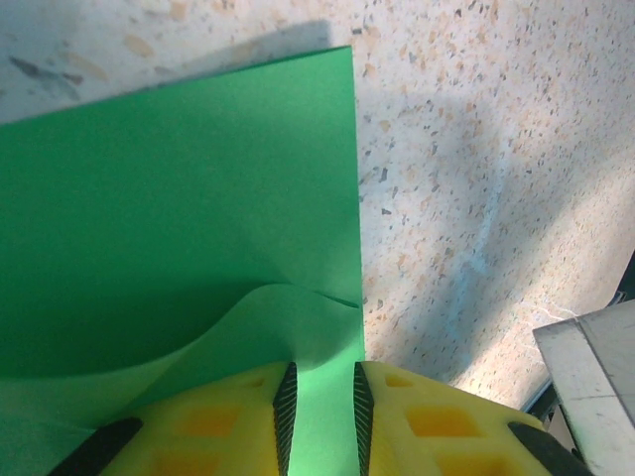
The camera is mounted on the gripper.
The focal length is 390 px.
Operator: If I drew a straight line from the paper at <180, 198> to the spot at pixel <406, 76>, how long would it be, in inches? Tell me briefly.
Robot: approx 2.2 inches
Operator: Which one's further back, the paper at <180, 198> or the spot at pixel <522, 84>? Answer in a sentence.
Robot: The spot at pixel <522, 84> is the farther one.
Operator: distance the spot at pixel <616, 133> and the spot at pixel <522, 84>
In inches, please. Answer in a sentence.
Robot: It's about 5.6 inches.
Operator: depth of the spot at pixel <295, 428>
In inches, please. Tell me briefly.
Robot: Depth: 4.0 inches.
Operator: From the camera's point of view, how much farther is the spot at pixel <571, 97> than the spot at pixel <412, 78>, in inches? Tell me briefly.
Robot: By about 2.6 inches.
